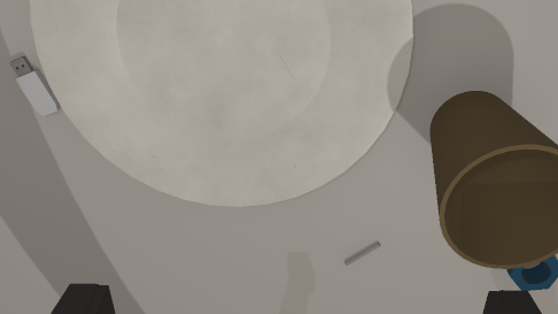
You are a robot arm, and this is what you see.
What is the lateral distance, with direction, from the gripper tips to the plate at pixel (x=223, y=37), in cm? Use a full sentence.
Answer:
In the left-right direction, the plate at pixel (x=223, y=37) is displaced from the claw by 5.6 centimetres to the left.
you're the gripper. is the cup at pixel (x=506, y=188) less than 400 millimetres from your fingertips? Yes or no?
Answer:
Yes.
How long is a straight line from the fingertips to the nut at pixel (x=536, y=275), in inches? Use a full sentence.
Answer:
The distance separating the nut at pixel (x=536, y=275) from the fingertips is 15.4 inches.
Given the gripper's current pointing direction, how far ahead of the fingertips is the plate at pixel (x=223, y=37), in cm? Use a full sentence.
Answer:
For the fingertips to be even with the plate at pixel (x=223, y=37), the arm must advance 27.3 centimetres.
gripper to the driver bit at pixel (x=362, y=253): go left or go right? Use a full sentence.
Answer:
Relative to the end effector, the driver bit at pixel (x=362, y=253) falls on the right.
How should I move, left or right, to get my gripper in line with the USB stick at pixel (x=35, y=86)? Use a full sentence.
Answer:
Measured against the claw, the USB stick at pixel (x=35, y=86) lies left.
